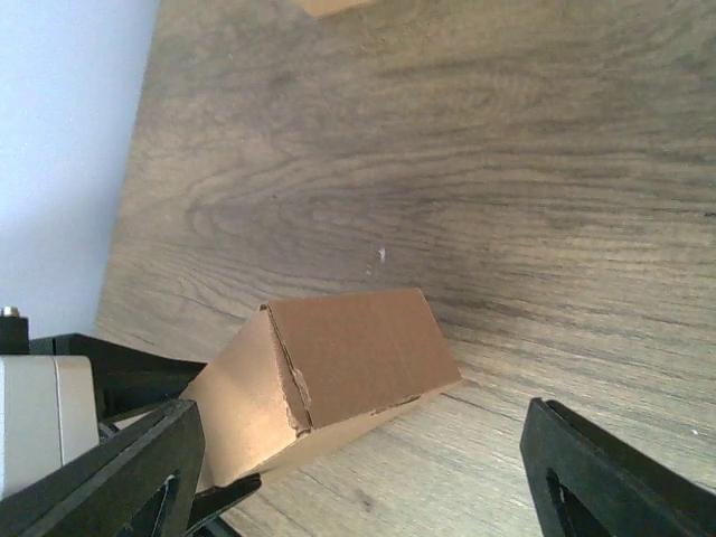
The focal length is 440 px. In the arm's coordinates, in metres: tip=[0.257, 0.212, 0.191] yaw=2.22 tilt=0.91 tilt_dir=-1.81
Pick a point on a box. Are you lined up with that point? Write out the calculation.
Box: pixel (317, 371)
Going straight down, the gripper lands at: (575, 390)
Error right in the picture ~ -0.054 m
Error up in the picture ~ 0.011 m
Picture right, in the arm's axes = (cos(yaw), sin(yaw)) = (cos(2.22), sin(2.22)) = (-0.605, 0.797)
Picture up, in the arm's axes = (-sin(yaw), cos(yaw)) = (-0.797, -0.605)
Move = error right * picture right + error up * picture up = -0.054 * (-0.605, 0.797) + 0.011 * (-0.797, -0.605) = (0.024, -0.050) m
Target = tip + move = (0.257, 0.212) + (0.024, -0.050) = (0.281, 0.162) m
Distance to move = sqrt(0.024**2 + (-0.050)**2) = 0.055 m
Lined up (within 0.02 m)? 0.055 >= 0.02, so no
